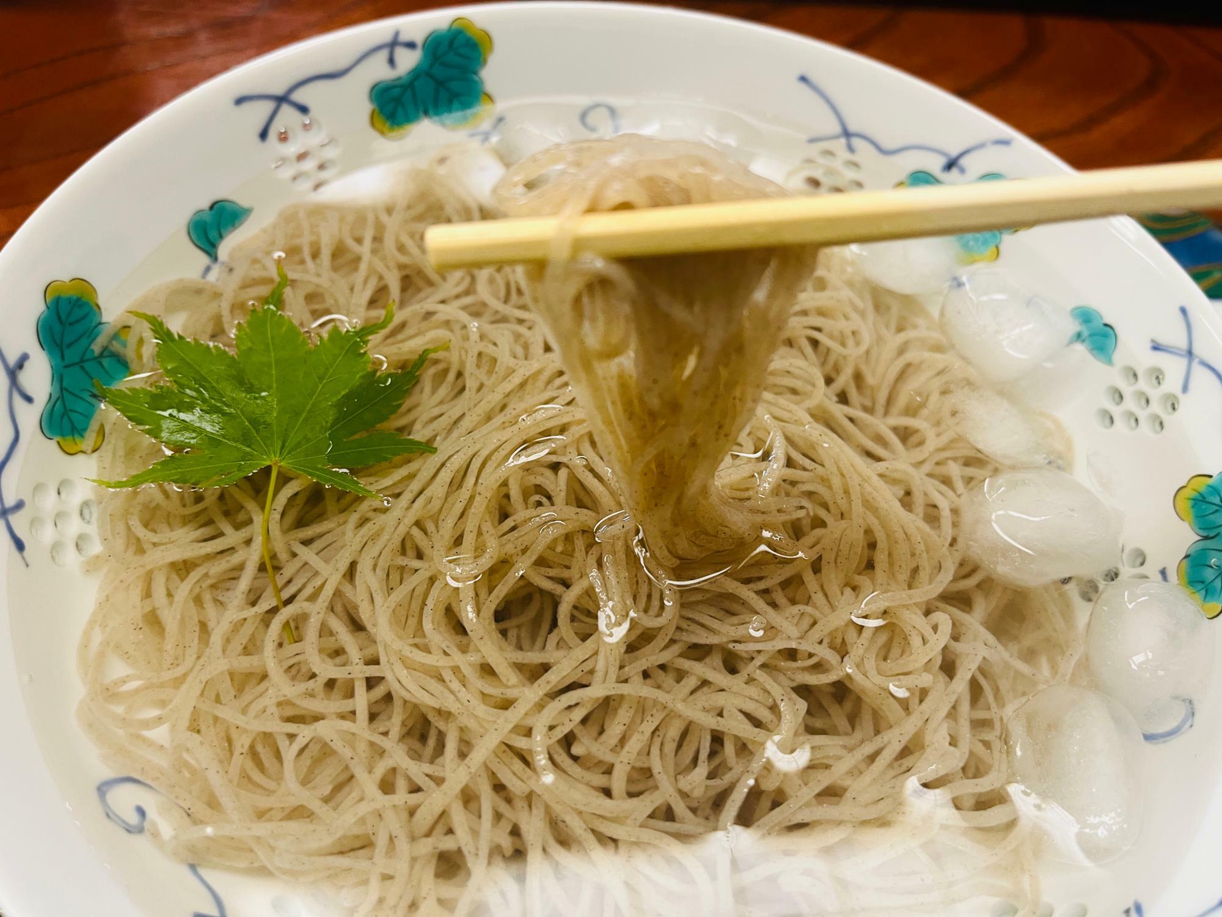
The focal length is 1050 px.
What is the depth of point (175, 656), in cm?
18.4
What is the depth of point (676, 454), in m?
0.171
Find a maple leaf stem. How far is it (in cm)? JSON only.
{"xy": [267, 551], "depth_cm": 19.0}
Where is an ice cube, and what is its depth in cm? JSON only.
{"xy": [1080, 766], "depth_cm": 18.0}
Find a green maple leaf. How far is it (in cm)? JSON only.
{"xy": [267, 405], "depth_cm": 18.7}
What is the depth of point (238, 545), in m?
0.193
